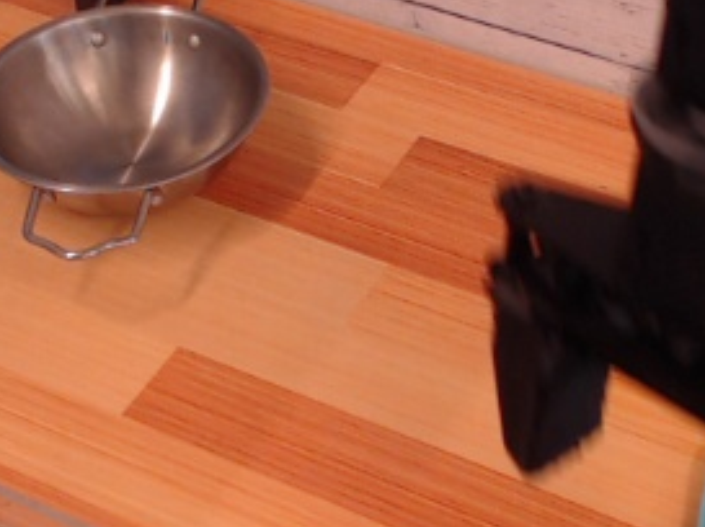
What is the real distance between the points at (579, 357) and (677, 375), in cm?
3.1
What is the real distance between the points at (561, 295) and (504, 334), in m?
0.016
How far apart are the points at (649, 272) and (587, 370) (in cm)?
5.4
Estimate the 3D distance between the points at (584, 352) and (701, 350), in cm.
4.9
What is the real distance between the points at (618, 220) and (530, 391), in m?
0.043
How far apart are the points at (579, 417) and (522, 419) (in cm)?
1.8
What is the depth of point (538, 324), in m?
0.333
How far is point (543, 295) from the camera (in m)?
0.335
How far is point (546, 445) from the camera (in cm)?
36.0
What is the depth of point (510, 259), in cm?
34.9
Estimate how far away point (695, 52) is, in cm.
27.4
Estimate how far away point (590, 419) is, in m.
0.371
